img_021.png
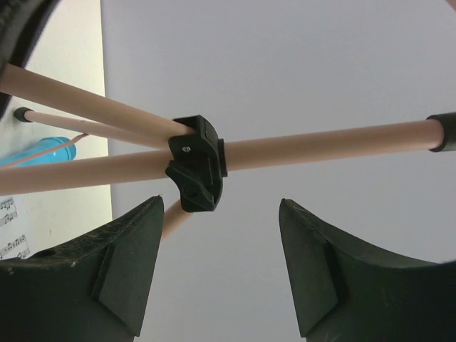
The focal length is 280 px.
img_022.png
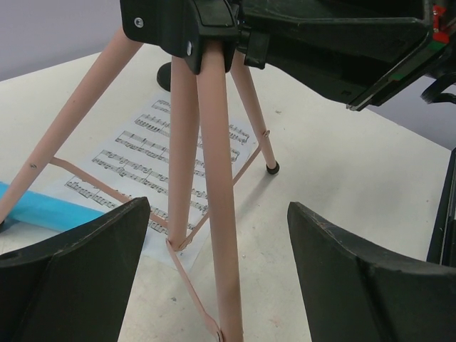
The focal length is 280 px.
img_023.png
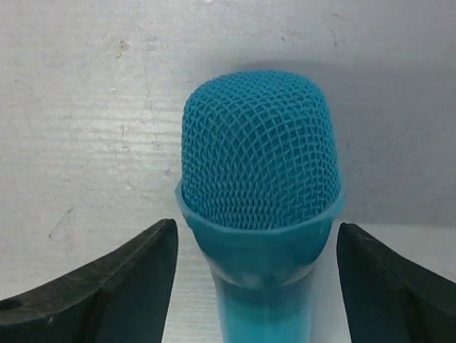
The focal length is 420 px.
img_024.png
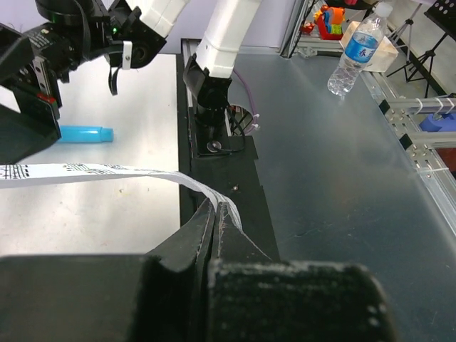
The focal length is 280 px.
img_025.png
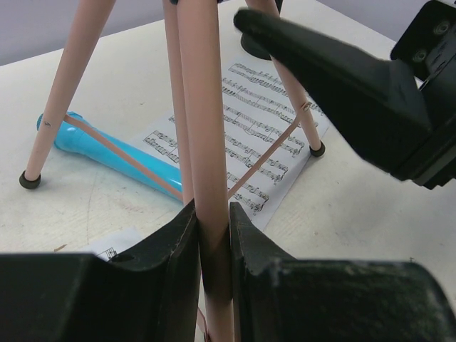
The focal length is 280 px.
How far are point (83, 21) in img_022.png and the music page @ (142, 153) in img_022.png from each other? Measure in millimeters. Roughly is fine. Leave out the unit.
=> 341
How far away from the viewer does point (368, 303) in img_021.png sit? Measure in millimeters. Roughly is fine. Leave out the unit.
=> 60
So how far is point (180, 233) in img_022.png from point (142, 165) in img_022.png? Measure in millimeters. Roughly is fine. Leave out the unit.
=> 185
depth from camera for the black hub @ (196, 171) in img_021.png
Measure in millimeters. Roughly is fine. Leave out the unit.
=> 168
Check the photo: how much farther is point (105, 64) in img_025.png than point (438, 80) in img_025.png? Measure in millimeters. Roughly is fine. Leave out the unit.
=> 352
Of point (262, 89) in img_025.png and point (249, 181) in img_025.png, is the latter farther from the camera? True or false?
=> False
